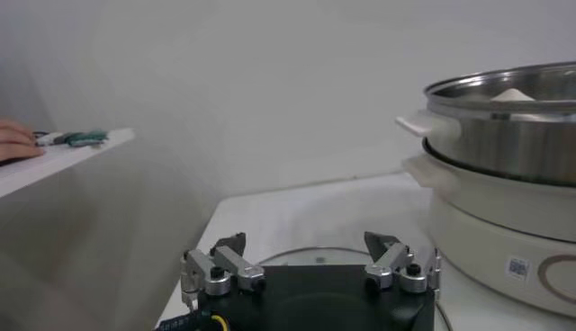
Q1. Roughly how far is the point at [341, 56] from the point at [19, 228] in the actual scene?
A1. 901 mm

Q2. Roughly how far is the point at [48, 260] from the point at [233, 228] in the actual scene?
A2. 599 mm

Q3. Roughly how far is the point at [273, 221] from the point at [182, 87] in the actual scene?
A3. 345 mm

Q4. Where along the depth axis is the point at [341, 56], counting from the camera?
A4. 610 mm

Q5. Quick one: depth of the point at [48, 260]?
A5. 783 mm

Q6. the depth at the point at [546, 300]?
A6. 282 mm

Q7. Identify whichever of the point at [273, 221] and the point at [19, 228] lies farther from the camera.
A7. The point at [19, 228]

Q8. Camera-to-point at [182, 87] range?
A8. 631 mm

